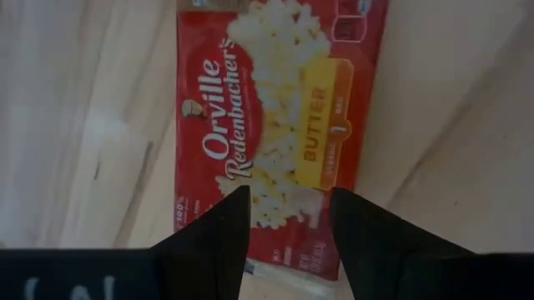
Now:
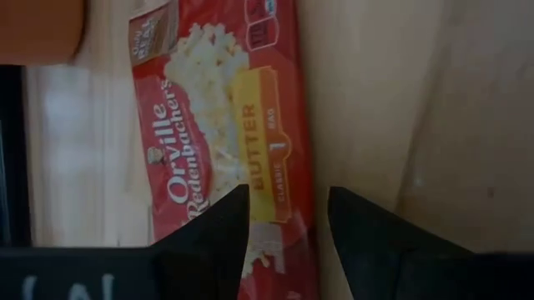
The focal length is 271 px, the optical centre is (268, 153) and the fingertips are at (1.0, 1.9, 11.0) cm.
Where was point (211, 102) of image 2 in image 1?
[279, 76]
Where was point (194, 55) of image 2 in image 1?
[270, 25]
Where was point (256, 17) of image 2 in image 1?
[347, 11]
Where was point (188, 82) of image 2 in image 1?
[257, 50]
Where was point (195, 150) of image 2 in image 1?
[247, 114]
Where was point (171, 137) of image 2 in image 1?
[219, 95]
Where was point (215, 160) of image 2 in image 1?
[269, 128]
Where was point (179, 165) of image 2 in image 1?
[222, 124]
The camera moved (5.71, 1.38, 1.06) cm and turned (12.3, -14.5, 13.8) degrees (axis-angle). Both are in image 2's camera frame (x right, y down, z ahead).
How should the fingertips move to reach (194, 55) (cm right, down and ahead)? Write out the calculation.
Same point in image 1: (270, 25)
Lens distortion: small
Without the rotation = (270, 25) rotated by (-12.3, 14.5, -13.8) degrees = (314, 83)
Disparity in x = 314 − 194 = 120 px
Pixels from centre = 314 − 268 = 46 px
Depth = (focal length × move right − pixels from centre × move ahead) / disparity = (271 × 5.71 − 46 × 1.06) / 120 = (1547.41 − 48.76) / 120 = 1498.65 / 120 = 12.5 cm
Right of the camera = (x − centre x) × depth / focal length = (194 − 268) × 12.5 / 271 = -3.4 cm
Down from the camera = (y − centre y) × depth / focal length = (55 − 153) × 12.5 / 271 = -4.5 cm
From the fingertips = (right, down, depth) − fingertips = (-3.4, -4.5, 12.5) − (1.0, 1.9, 11.0) = (-4.4, -6.4, 1.5) cm
Is that point where the fingertips would close? no
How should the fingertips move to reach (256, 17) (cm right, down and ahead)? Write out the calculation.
Same point in image 1: (347, 11)
Lens distortion: small
Without the rotation = (347, 11) rotated by (-12.3, 14.5, -13.8) degrees = (386, 47)
Disparity in x = 386 − 256 = 130 px
Pixels from centre = 386 − 268 = 118 px
Depth = (focal length × move right − pixels from centre × move ahead) / disparity = (271 × 5.71 − 118 × 1.06) / 130 = (1547.41 − 125.08) / 130 = 1422.33 / 130 = 10.9 cm
Right of the camera = (x − centre x) × depth / focal length = (256 − 268) × 10.9 / 271 = -0.5 cm
Down from the camera = (y − centre y) × depth / focal length = (17 − 153) × 10.9 / 271 = -5.5 cm
From the fingertips = (right, down, depth) − fingertips = (-0.5, -5.5, 10.9) − (1.0, 1.9, 11.0) = (-1.5, -7.4, -0.1) cm
Is that point where the fingertips would close? no
